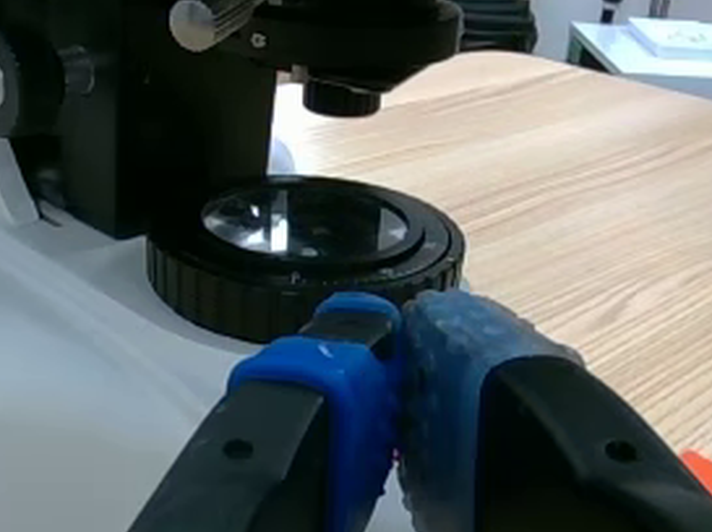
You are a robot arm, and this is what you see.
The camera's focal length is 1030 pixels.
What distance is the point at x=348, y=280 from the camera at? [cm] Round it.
19
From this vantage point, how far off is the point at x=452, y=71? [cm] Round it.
72
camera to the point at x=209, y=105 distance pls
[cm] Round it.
22
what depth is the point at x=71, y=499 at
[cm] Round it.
20
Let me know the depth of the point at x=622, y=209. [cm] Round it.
49
